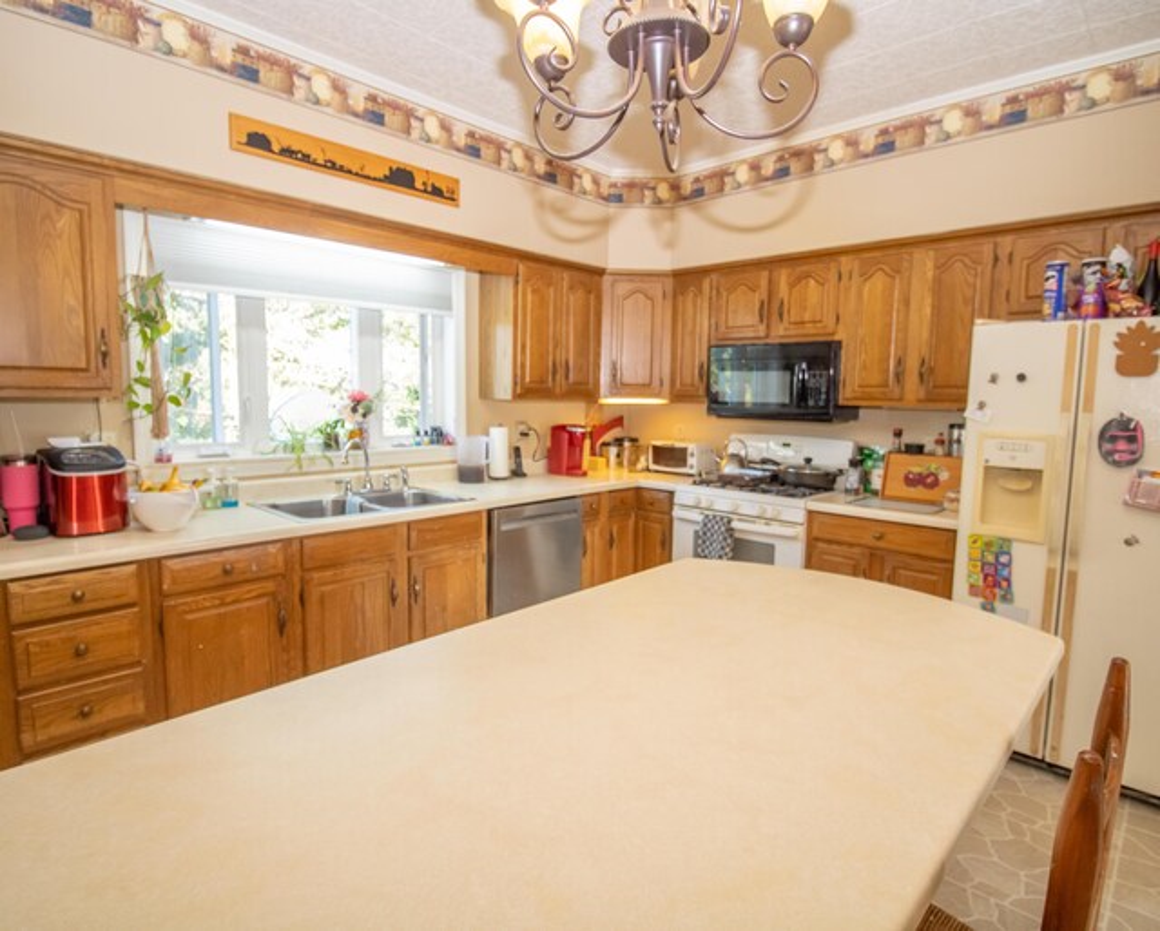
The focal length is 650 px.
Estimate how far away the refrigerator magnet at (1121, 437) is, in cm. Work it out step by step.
Edge pixels: (1121, 412), (1121, 468)
Actual span ≈ 19.2 cm
Span in the image = 468 - 412 = 56 px
Distance = focal length · actual span / span in the image = 650 · 19.2 / 56 = 222.9 cm
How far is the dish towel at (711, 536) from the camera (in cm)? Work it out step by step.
Edge pixels: (713, 513), (713, 559)
Actual span ≈ 24.7 cm
Span in the image = 559 - 513 = 46 px
Distance = focal length · actual span / span in the image = 650 · 24.7 / 46 = 349.0 cm
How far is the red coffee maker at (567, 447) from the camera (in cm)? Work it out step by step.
Edge pixels: (567, 424), (567, 475)
Actual span ≈ 32.0 cm
Span in the image = 475 - 424 = 51 px
Distance = focal length · actual span / span in the image = 650 · 32.0 / 51 = 407.8 cm
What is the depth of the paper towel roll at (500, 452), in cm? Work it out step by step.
Edge pixels: (499, 425), (499, 479)
Actual span ≈ 31.1 cm
Span in the image = 479 - 425 = 54 px
Distance = focal length · actual span / span in the image = 650 · 31.1 / 54 = 374.4 cm
